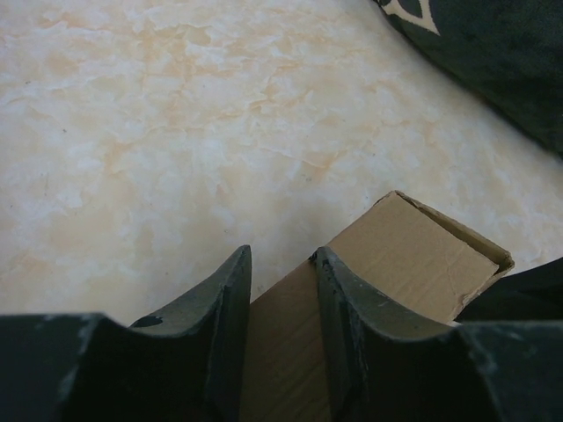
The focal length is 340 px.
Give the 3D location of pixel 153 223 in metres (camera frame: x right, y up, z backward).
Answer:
(-0.117, -0.011, -0.302)

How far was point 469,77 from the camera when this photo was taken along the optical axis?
16.21 inches

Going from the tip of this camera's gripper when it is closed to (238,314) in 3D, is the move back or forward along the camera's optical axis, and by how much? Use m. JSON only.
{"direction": "back", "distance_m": 0.044}

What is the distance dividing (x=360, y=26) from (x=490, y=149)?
0.756 feet

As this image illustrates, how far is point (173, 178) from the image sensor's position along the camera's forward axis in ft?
1.05

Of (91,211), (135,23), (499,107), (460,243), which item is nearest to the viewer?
(460,243)

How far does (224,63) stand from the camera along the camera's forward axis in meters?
0.37

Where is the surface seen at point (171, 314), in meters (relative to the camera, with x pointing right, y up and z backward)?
(-0.027, -0.024, -0.079)

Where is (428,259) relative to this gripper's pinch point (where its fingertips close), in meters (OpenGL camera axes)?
(0.067, -0.004, -0.013)

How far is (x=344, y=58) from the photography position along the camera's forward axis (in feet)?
1.37

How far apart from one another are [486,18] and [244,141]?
26.8 cm

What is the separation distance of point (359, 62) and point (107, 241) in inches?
13.61

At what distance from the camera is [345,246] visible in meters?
0.17

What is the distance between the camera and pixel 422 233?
171 millimetres

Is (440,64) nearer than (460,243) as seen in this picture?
No

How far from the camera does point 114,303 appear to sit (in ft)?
0.90

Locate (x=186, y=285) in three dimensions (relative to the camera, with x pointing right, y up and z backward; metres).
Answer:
(-0.085, -0.063, -0.294)

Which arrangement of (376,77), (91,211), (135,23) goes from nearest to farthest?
(91,211) → (135,23) → (376,77)

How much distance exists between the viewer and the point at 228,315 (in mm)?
87

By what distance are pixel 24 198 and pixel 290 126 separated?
0.826 feet

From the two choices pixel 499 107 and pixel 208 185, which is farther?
pixel 499 107

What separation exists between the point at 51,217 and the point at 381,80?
1.250ft

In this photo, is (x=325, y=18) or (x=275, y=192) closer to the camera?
(x=275, y=192)

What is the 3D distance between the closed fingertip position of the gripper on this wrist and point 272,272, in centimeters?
17.1

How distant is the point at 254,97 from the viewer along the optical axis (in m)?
0.37

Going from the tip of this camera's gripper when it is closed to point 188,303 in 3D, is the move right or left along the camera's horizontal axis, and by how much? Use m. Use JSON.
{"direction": "left", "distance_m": 0.025}

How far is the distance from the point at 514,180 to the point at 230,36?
0.39 m
